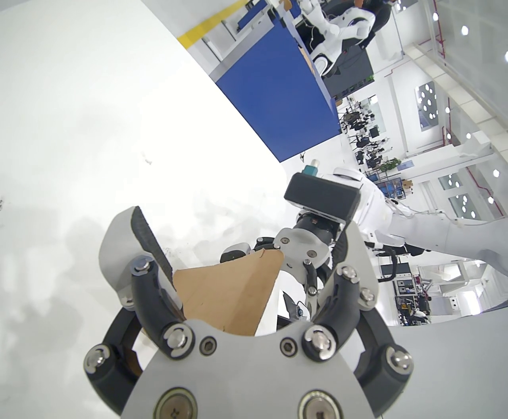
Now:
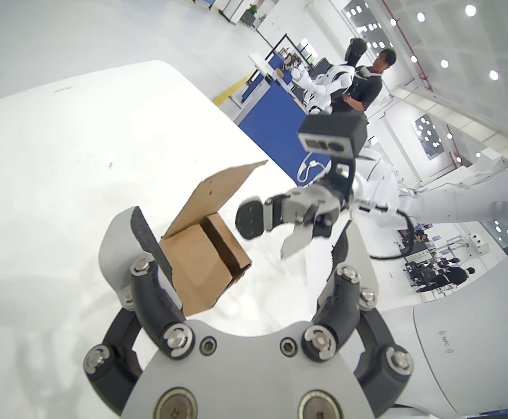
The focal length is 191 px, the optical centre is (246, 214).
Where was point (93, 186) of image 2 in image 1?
out of view
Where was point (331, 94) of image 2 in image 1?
[344, 41]
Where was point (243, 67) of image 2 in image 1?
out of view
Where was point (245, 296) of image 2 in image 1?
hidden
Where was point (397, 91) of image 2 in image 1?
[409, 49]
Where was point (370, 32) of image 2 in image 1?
out of view
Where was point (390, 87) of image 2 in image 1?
[404, 43]
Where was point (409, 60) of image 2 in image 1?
[430, 17]
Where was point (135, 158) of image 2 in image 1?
[47, 180]
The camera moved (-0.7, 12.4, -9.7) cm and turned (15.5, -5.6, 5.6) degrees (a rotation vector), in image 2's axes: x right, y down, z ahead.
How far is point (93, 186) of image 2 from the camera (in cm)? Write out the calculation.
In image 1: out of view, so can't triangulate
Depth ≈ 22.9 cm
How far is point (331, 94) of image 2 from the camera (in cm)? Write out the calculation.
In image 1: (344, 41)
Lens distortion: too large to triangulate
Depth ≈ 195.3 cm
